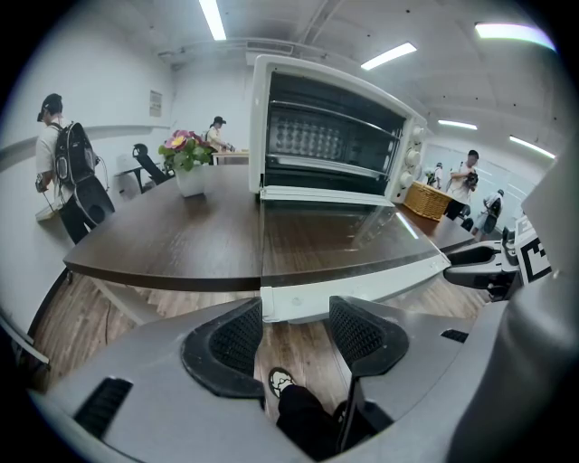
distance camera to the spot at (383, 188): 12.6 inches
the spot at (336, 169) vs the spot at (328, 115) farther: The spot at (336, 169)
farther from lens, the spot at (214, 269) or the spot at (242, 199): The spot at (242, 199)
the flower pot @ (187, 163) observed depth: 8.6 inches
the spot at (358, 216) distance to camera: 10.3 inches
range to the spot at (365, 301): 3.0 inches
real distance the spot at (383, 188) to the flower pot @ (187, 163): 18.3 inches
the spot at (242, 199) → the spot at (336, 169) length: 8.4 inches
